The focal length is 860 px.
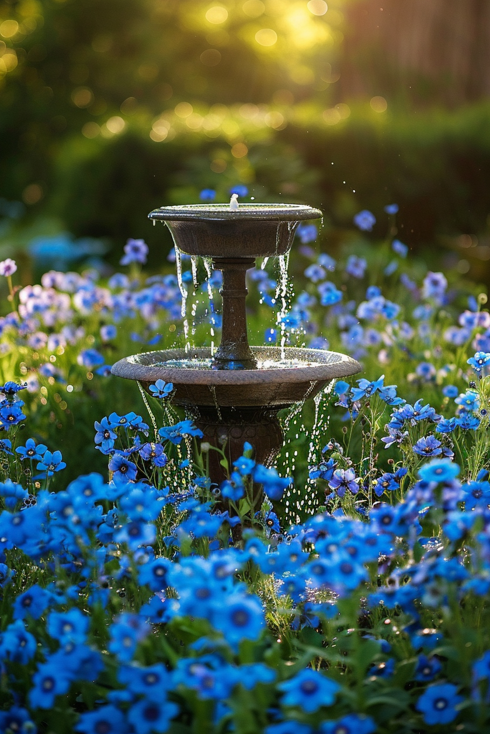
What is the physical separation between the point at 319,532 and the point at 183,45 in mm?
25464

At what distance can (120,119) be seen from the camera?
1008 centimetres

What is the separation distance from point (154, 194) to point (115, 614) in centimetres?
798

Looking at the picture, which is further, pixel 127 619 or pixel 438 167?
pixel 438 167

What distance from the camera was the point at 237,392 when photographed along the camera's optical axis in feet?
9.76

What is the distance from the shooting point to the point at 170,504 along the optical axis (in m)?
3.12

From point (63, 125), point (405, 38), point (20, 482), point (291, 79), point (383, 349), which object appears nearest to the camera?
point (20, 482)

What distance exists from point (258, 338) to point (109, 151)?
5.82 metres

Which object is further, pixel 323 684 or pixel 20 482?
pixel 20 482

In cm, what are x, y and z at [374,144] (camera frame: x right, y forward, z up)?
(144, 954, 247)

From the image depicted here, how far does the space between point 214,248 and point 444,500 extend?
1.57 meters

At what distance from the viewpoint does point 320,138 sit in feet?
30.5

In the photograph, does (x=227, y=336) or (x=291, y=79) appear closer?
(x=227, y=336)

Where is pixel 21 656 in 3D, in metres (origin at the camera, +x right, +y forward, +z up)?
(-0.52, 2.00, -0.68)

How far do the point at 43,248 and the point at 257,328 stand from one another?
7.44 metres

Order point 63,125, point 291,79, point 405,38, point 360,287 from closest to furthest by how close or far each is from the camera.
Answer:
1. point 360,287
2. point 405,38
3. point 63,125
4. point 291,79

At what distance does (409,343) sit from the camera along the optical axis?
5.18m

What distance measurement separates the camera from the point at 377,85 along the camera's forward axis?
494 inches

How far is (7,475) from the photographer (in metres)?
3.09

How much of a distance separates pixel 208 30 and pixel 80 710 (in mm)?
25400

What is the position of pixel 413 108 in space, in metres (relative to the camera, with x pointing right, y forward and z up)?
(2.24, 11.43, 3.44)

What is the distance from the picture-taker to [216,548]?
8.65ft

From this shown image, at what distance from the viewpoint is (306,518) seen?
354 cm
